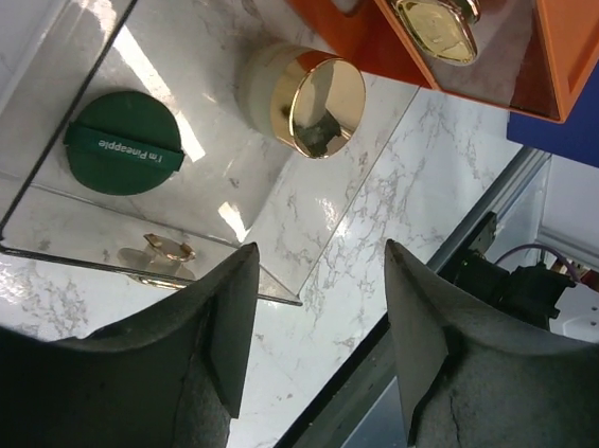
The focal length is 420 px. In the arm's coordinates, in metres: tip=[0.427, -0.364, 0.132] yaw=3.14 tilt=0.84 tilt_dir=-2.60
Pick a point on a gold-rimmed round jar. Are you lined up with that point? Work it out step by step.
Gold-rimmed round jar: pixel (301, 94)
Where the gripper would land if it went straight down: (185, 166)
Offset right in the picture ≈ 0.049 m
Offset up in the picture ≈ 0.036 m
Picture right, in the arm's axes = (cos(yaw), sin(yaw)) = (cos(3.14), sin(3.14)) = (-1.000, 0.002)
Picture up, in the arm's axes = (-sin(yaw), cos(yaw)) = (-0.002, -1.000)
Move = offset right * picture right + offset up * picture up = 0.049 * (-1.000, 0.002) + 0.036 * (-0.002, -1.000) = (-0.049, -0.036) m
Goal = tip + move = (0.427, -0.364) + (-0.049, -0.036) = (0.378, -0.400) m
Distance to move = sqrt((-0.049)^2 + (-0.036)^2) = 0.061 m
Lined up (within 0.02 m)? 0.061 >= 0.02, so no
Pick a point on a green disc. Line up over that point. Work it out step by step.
Green disc: pixel (124, 149)
Where the gripper would land if it went straight down: (185, 166)
Offset right in the picture ≈ -0.027 m
Offset up in the picture ≈ 0.018 m
Picture right, in the arm's axes = (cos(yaw), sin(yaw)) = (cos(3.14), sin(3.14)) = (-1.000, 0.002)
Picture up, in the arm's axes = (-sin(yaw), cos(yaw)) = (-0.002, -1.000)
Move = offset right * picture right + offset up * picture up = -0.027 * (-1.000, 0.002) + 0.018 * (-0.002, -1.000) = (0.027, -0.018) m
Goal = tip + move = (0.427, -0.364) + (0.027, -0.018) = (0.454, -0.382) m
Distance to move = sqrt(0.027^2 + (-0.018)^2) = 0.032 m
Lined up before moving (within 0.02 m)? 0.032 >= 0.02, so no
